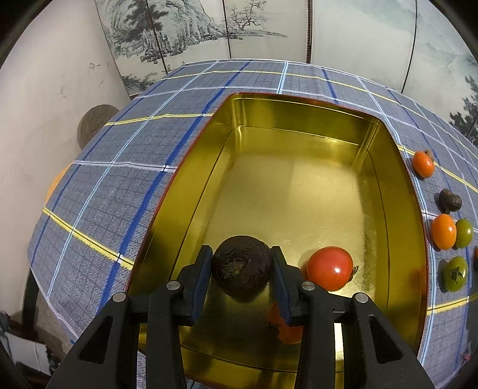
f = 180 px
Estimate the wrinkled dark-brown round fruit located at (241, 265)'s real width, not how big it looks in the image.
(1) 7.1 inches
(2) 3.2 inches
(3) 1.5 inches
(4) 0.7 inches
(3) 1.5 inches
